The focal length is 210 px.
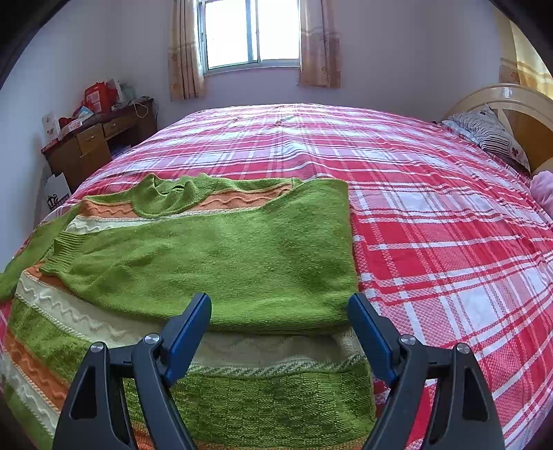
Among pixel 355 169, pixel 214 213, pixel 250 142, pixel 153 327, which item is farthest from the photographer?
pixel 250 142

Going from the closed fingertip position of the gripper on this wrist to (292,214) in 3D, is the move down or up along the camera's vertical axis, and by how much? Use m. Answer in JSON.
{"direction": "up", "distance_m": 0.056}

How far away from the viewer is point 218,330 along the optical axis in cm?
11.7

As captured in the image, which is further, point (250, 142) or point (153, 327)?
point (250, 142)

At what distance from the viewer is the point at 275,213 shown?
19.2 cm

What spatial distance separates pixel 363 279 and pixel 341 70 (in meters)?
2.011

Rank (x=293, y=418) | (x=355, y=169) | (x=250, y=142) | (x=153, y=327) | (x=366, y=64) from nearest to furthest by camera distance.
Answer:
1. (x=293, y=418)
2. (x=153, y=327)
3. (x=355, y=169)
4. (x=250, y=142)
5. (x=366, y=64)

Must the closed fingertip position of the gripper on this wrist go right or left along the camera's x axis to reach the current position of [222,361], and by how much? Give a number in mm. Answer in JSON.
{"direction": "left", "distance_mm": 33}

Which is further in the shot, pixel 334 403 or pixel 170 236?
pixel 170 236

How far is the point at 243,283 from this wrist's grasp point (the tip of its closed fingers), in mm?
26

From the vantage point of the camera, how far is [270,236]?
0.166 m

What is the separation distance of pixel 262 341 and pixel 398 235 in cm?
15.8

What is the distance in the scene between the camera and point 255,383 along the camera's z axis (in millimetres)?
93

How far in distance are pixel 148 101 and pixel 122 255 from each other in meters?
2.179

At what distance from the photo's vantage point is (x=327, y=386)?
0.085 metres

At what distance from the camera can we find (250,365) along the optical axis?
0.101 meters

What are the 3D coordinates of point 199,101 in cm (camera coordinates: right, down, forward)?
(-75.5, -129.8, 163.2)

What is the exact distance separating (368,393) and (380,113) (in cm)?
126.0

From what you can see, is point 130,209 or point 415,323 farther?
point 130,209

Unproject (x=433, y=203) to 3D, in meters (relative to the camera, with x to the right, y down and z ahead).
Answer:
(0.207, -0.046, 0.227)

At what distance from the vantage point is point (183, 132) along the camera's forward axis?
1.880 feet

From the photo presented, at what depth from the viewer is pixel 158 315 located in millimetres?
115

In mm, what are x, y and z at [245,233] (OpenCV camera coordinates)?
(-27, -3, 173)

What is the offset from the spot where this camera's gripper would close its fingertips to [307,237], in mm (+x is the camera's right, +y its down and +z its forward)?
(20, -37, 26)

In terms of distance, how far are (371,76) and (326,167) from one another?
188.6 cm

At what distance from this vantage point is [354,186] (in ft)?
0.836

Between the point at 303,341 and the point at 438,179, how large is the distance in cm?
34.8
